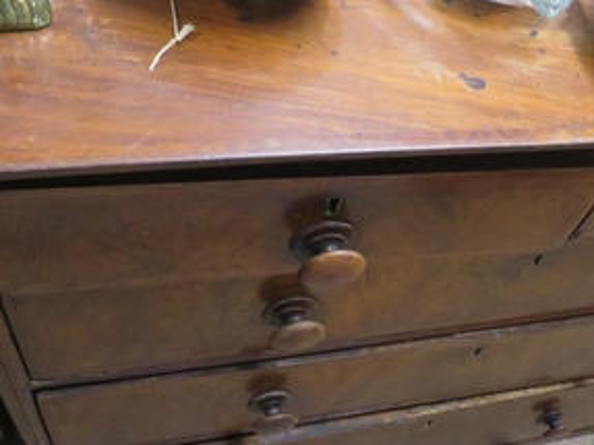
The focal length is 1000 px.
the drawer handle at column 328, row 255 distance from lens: 896 mm
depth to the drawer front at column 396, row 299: 1102 mm
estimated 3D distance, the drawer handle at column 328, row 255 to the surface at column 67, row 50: 273 mm
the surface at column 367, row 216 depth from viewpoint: 920 mm
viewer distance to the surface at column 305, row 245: 916 mm
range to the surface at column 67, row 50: 811 mm
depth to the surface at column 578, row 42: 949 mm
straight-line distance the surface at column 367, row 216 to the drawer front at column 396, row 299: 196 mm
